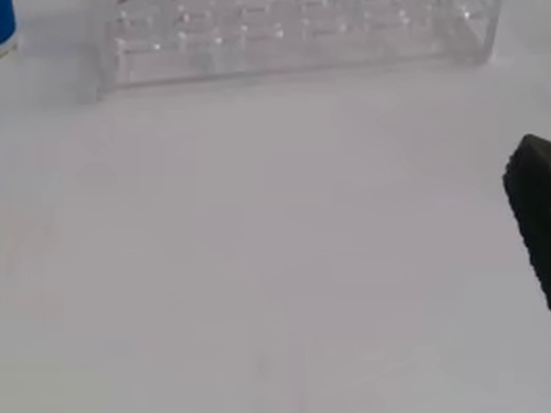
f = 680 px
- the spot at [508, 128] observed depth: 37.6 cm
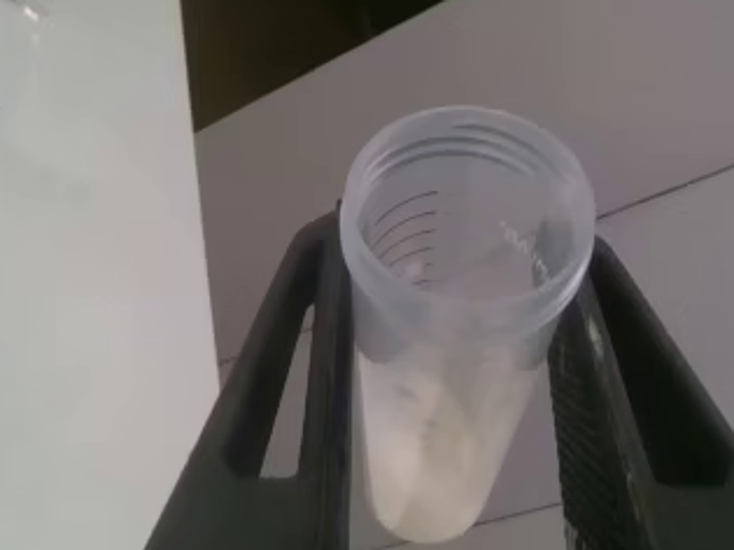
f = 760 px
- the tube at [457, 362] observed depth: 11.1 cm
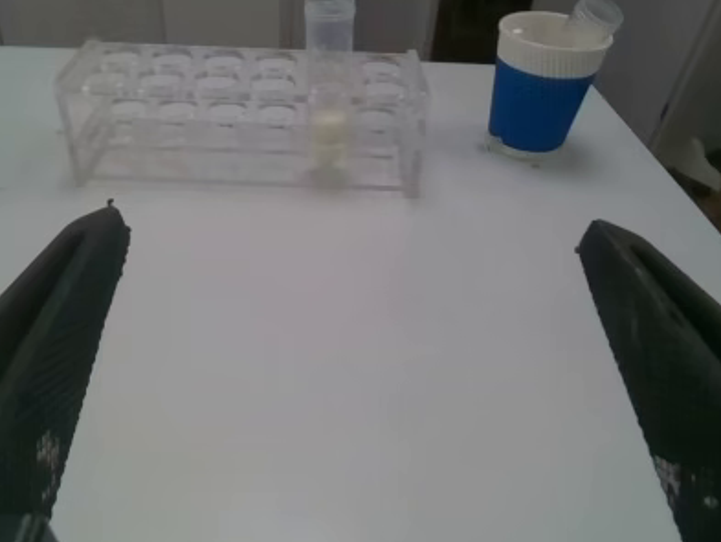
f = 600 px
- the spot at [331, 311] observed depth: 32.7 cm
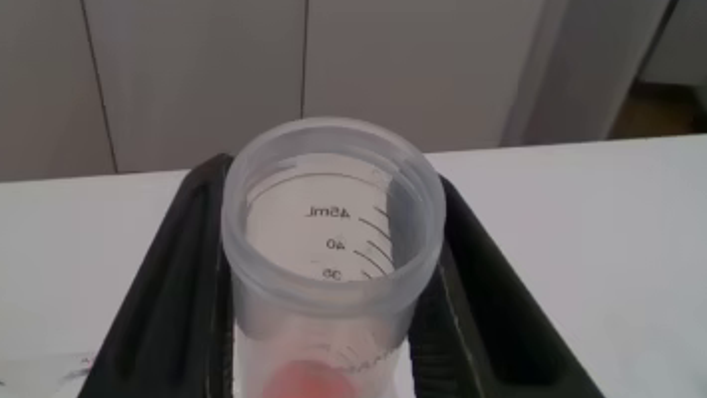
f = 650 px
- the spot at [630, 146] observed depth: 43.6 cm
